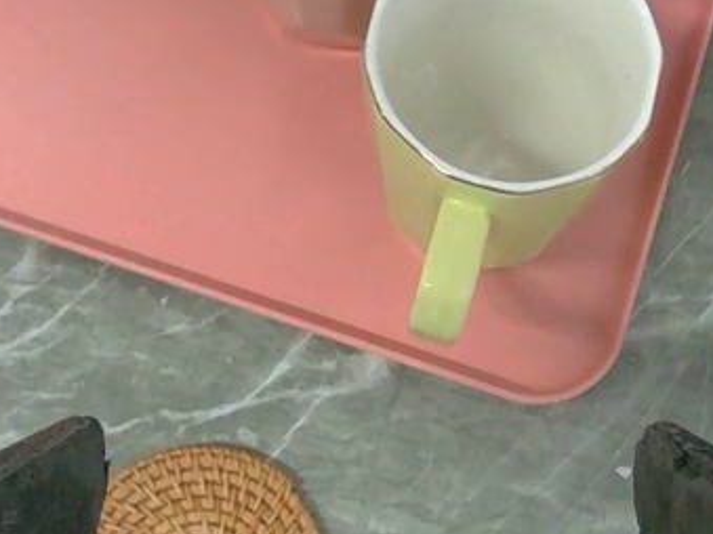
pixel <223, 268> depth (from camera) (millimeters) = 358
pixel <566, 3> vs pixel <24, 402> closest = pixel <566, 3>
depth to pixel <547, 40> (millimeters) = 298
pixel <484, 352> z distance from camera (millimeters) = 345
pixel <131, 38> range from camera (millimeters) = 386
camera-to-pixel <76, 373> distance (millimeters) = 348
